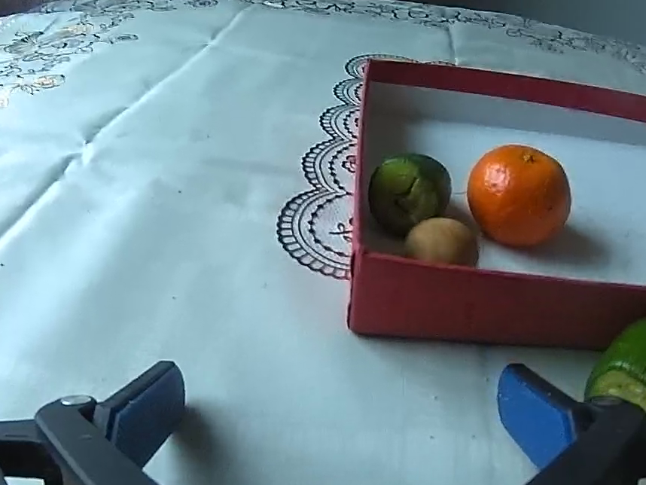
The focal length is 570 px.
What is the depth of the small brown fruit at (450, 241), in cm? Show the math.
Actual size: about 2.5 cm
Opposite edges: (406, 239), (477, 243)
Apparent size = sqrt((477 - 406)^2 + (243 - 239)^2) = 71 px
Depth = focal length * actual size / apparent size = 570 * 2.5 / 71 = 20.1 cm
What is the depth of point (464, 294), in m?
0.167
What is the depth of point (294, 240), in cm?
22.5
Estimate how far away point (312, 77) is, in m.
0.374
